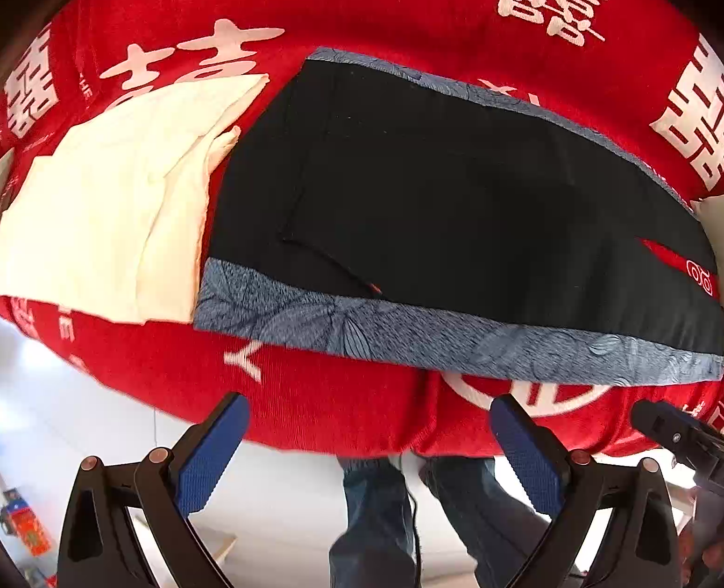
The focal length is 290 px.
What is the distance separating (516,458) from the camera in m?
0.075

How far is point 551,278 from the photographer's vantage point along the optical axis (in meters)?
0.185

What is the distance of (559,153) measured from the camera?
262 mm

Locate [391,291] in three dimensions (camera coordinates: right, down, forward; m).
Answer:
(0.020, -0.002, 0.200)

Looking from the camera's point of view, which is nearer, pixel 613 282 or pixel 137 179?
pixel 613 282

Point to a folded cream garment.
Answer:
(104,198)

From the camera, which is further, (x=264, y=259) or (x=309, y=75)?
(x=309, y=75)

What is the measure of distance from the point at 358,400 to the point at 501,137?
0.309 m

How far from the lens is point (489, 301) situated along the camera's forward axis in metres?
0.195

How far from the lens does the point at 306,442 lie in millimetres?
227

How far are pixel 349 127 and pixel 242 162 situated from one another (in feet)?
0.327

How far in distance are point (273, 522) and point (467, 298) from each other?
770 millimetres

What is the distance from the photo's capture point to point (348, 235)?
204mm

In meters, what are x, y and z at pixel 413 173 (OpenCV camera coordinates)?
(0.040, -0.096, 0.214)

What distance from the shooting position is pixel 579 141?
27.8 cm

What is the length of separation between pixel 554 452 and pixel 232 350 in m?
0.226

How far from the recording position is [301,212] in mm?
207
